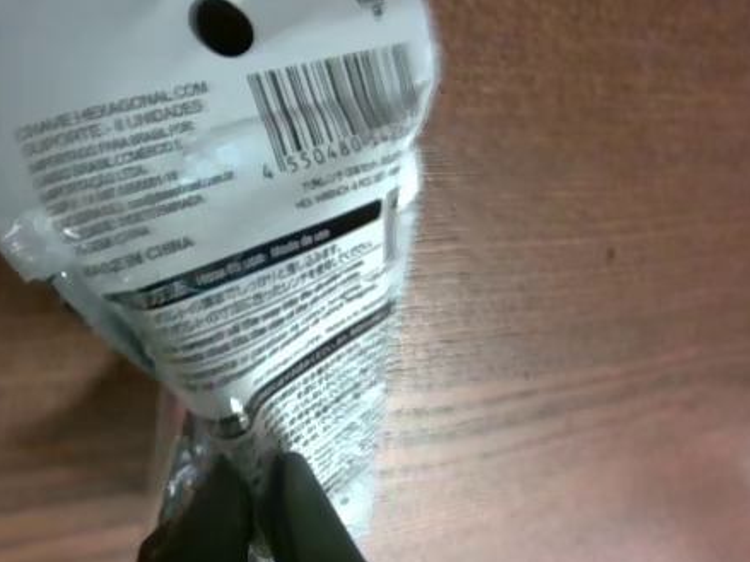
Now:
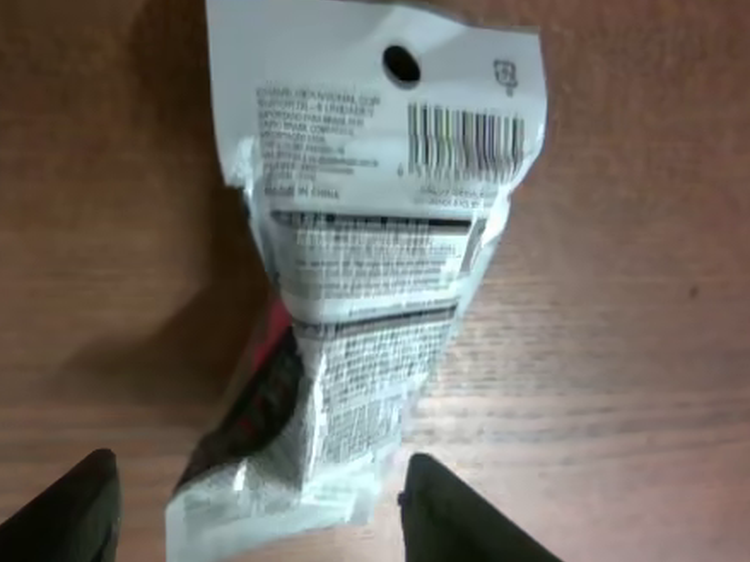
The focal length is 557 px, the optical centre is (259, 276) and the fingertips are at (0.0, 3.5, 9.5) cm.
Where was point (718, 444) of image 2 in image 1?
[630, 418]
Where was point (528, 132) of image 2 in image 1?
[415, 58]
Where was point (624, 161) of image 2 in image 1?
[535, 98]
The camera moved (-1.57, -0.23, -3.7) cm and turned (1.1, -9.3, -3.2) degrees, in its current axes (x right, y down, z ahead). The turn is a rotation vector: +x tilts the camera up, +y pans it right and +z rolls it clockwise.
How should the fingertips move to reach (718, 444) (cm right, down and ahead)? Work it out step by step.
Match in image 1: (630, 418)
Lens distortion: small
Corrected for the turn = (630, 418) rotated by (-1.1, 9.3, 3.2) degrees = (770, 476)
Parallax in x = 770 − 718 = 52 px
Pixels from centre = 770 − 259 = 511 px
Depth = (focal length × move right − pixels from centre × move ahead) / parallax = (557 × (-1.57) − 511 × (-3.7)) / 52 = (-874.49 − (-1890.7)) / 52 = 1016.21 / 52 = 19.5 cm
Right of the camera ≈ 16.3 cm
Down from the camera ≈ 6.0 cm
From the fingertips = (right, down, depth) − fingertips = (16.3, 6.0, 19.5) − (0.0, 3.5, 9.5) = (16.3, 2.5, 10.0) cm
Between the fingers? no
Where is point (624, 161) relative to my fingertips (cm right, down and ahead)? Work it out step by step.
Match in image 1: (535, 98)
Lens distortion: small
Corrected for the turn = (535, 98) rotated by (-1.1, 9.3, 3.2) degrees = (667, 112)
Parallax in y = 112 − 161 = -49 px
Pixels from centre = 112 − 276 = -164 px
Depth = (focal length × move down − pixels from centre × move ahead) / parallax = (557 × (-0.23) − (-164) × (-3.7)) / (-49) = (-128.11 − 606.8) / (-49) = -734.91 / (-49) = 15.0 cm
Right of the camera = (x − centre x) × depth / focal length = (624 − 259) × 15.0 / 557 = 9.8 cm
Down from the camera = (y − centre y) × depth / focal length = (161 − 276) × 15.0 / 557 = -3.1 cm
From the fingertips = (right, down, depth) − fingertips = (9.8, -3.1, 15.0) − (0.0, 3.5, 9.5) = (9.8, -6.6, 5.5) cm
Between the fingers? no
